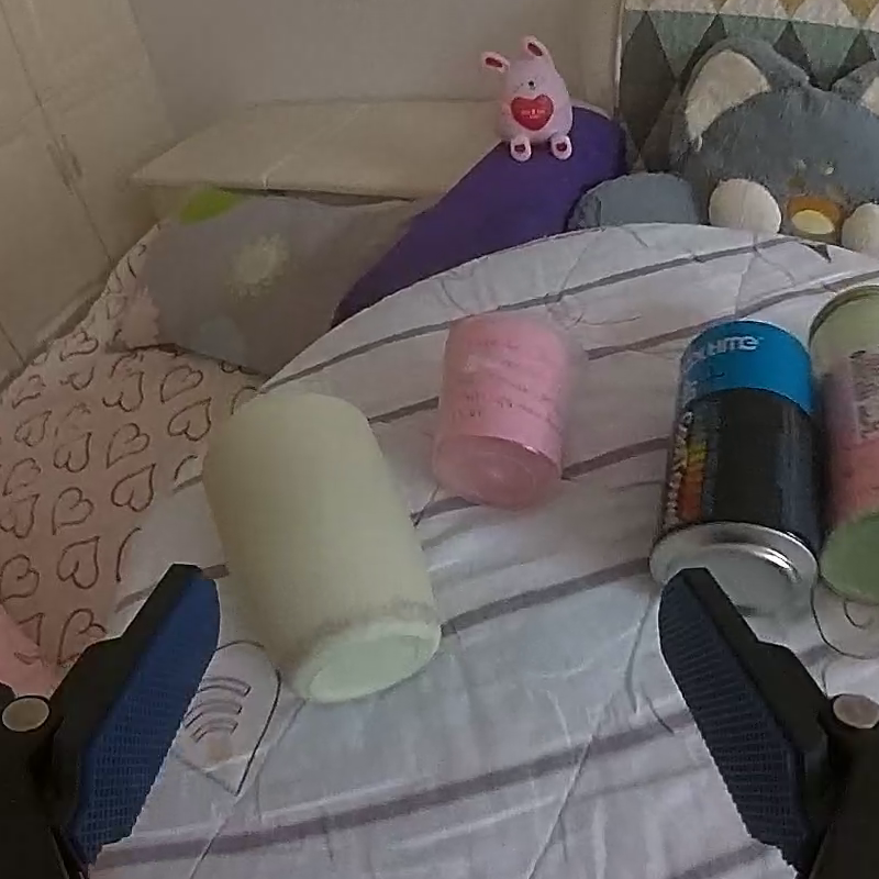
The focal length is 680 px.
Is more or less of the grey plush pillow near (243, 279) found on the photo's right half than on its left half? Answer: less
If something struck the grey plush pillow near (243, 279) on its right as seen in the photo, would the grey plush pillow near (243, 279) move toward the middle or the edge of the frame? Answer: the edge
